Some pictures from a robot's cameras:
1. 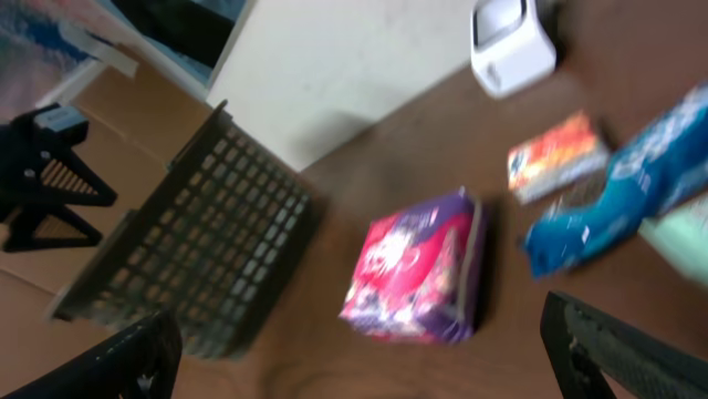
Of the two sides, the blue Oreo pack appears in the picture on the right.
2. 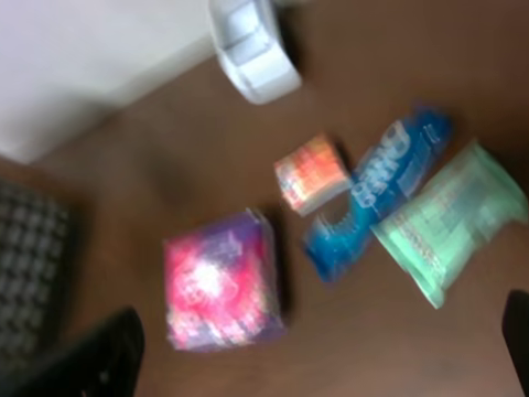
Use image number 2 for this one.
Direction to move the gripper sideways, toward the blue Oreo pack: right.
